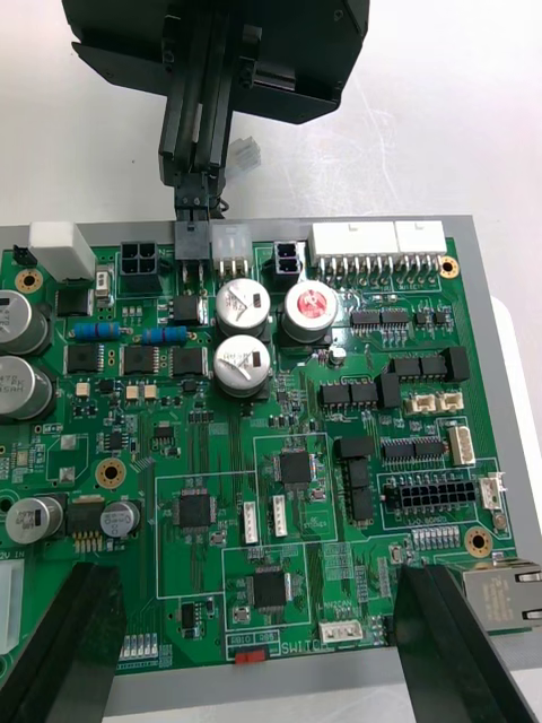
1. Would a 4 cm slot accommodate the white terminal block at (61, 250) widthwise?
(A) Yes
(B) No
(A) Yes
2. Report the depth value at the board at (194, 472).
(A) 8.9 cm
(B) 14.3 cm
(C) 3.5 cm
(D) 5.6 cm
(B) 14.3 cm
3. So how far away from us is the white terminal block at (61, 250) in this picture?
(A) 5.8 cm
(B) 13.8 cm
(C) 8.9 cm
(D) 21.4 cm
(B) 13.8 cm
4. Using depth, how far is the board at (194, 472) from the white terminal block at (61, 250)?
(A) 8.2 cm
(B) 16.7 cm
(A) 8.2 cm
